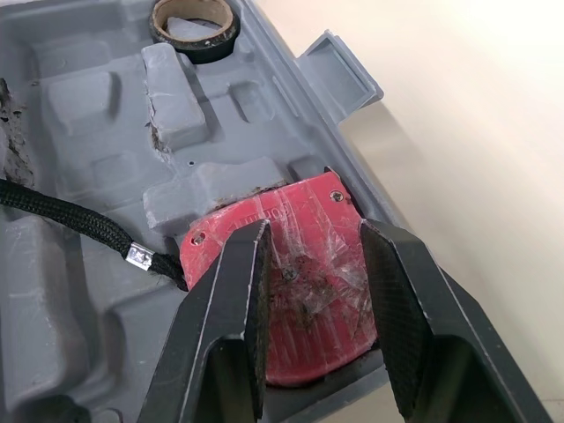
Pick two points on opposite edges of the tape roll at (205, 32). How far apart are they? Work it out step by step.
Actual span ~ 4.0 cm
Opposite edges: (151, 32), (239, 32)
Span in pixels = 239 - 151 = 88 px
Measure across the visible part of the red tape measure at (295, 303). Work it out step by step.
Actual span ~ 5.5 cm
Opposite edges: (251, 197), (325, 375)
Span in pixels = sqrt((325 - 251)**2 + (375 - 197)**2) = 193 px
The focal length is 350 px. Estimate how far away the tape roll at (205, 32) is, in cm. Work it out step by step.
Distance = focal length * actual span / span in pixels = 350 * 4.0 / 88 = 15.9 cm
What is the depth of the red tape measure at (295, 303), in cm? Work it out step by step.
Distance = focal length * actual span / span in pixels = 350 * 5.5 / 193 = 10.0 cm
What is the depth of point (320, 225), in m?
0.10
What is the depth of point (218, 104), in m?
0.14
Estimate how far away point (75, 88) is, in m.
0.14
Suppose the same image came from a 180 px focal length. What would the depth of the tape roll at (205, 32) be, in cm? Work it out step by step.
Distance = focal length * actual span / span in pixels = 180 * 4.0 / 88 = 8.2 cm
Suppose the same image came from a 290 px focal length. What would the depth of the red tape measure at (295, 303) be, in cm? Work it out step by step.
Distance = focal length * actual span / span in pixels = 290 * 5.5 / 193 = 8.3 cm
